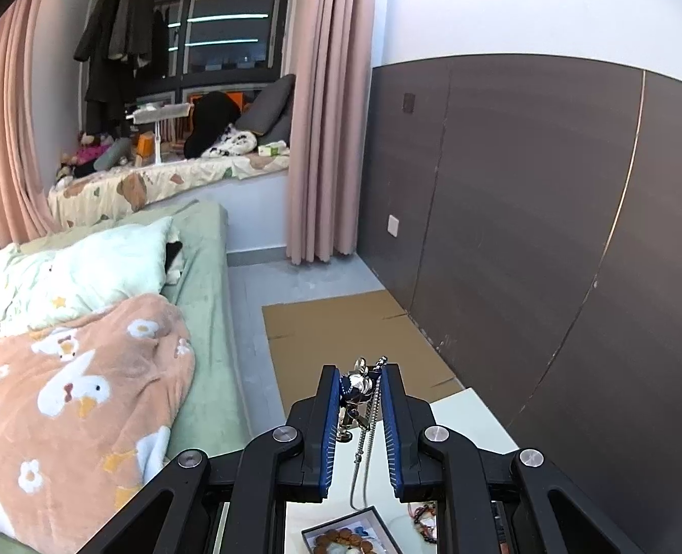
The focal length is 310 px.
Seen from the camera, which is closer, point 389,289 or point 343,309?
point 343,309

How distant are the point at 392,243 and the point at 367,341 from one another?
1.740 ft

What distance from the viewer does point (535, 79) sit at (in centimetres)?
62.5

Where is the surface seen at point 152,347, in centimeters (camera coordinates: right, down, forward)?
(-41.3, 14.6, 58.0)

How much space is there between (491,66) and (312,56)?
0.863 meters

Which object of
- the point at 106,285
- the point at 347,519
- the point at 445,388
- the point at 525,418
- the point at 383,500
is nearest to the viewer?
the point at 347,519

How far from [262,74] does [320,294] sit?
1842 millimetres

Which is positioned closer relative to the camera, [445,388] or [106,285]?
[106,285]

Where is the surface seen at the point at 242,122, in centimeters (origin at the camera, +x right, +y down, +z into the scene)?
(-64.7, -100.7, 178.7)

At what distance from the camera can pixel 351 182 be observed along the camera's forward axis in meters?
1.688

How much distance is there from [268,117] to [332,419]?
193.1 cm

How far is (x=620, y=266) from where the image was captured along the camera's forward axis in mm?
505

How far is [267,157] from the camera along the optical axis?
5.236ft

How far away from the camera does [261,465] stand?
6.2 centimetres

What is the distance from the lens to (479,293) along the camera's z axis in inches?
39.88

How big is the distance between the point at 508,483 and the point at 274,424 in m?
1.041

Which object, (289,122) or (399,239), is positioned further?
(289,122)

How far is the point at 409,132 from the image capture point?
50.69 inches

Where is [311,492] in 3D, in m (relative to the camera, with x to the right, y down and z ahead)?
(-0.008, 0.051, 0.062)

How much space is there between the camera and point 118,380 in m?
0.447

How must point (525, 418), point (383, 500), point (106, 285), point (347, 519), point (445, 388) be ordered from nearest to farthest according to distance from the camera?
point (347, 519), point (383, 500), point (106, 285), point (525, 418), point (445, 388)

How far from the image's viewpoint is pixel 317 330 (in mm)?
1396

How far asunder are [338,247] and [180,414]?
4.971 ft
